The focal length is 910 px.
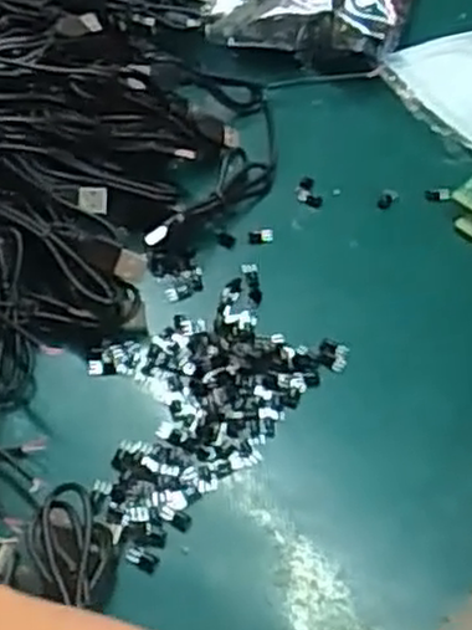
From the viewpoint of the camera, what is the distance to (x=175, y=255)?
0.431m

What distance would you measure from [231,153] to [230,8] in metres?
0.122

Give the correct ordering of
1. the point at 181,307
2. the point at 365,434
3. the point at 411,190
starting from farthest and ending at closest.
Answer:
the point at 411,190, the point at 181,307, the point at 365,434

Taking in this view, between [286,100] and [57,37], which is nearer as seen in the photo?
[57,37]

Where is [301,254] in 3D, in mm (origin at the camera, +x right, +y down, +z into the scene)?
(31, -29, 437)

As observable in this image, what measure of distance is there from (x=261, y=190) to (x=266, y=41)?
0.364ft

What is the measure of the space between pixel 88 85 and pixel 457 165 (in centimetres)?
19.3

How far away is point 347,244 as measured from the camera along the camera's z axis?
441mm

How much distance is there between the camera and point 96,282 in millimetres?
393

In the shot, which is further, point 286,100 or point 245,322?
point 286,100

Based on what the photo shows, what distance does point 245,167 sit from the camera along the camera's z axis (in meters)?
0.461

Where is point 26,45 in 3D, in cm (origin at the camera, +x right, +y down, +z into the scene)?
(-10.3, -13.2, 43.8)

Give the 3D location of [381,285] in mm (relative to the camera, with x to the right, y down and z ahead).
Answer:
(68, -14, 428)

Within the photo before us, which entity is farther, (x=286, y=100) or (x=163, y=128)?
(x=286, y=100)

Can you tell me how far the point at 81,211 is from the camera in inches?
16.20

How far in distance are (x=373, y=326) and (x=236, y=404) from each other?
75 millimetres

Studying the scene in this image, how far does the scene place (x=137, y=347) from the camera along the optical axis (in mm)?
399

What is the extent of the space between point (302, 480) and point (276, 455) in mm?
15

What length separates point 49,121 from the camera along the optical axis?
416 mm

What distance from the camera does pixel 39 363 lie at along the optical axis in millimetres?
393

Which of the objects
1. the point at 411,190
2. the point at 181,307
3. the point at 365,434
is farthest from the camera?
the point at 411,190

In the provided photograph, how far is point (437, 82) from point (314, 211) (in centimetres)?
11.7

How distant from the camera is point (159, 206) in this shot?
0.438m
